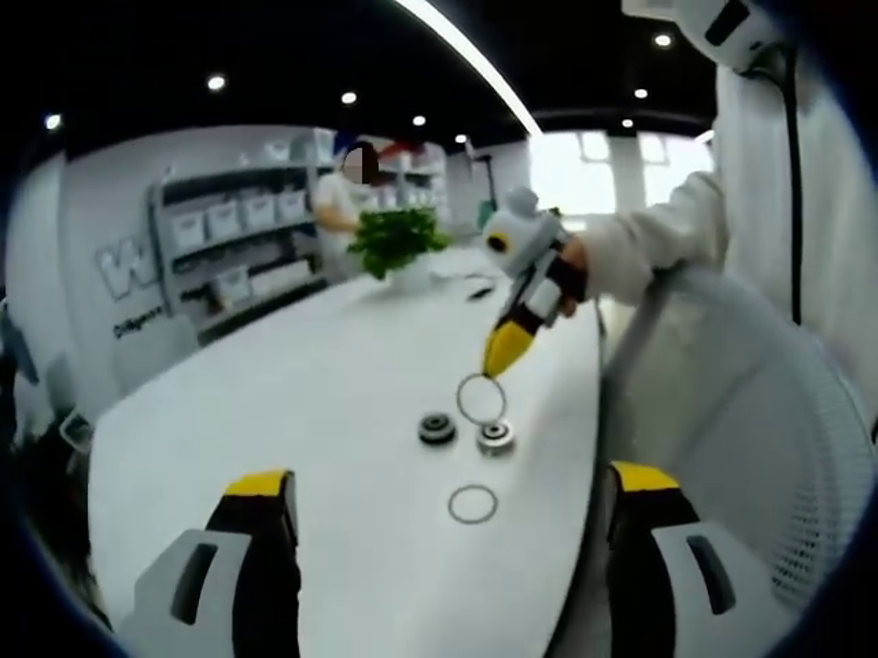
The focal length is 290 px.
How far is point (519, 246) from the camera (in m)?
0.27
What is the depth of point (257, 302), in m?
2.02
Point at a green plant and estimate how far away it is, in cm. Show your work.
Position in the image: (391, 239)
Edge pixels: (356, 254), (434, 215)
Span in the image = sqrt((434 - 356)**2 + (254 - 215)**2) = 87 px
Real span ~ 29.0 cm
Depth = focal length * real span / span in the image = 290 * 29.0 / 87 = 96.7 cm
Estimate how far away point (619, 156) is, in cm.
363.3
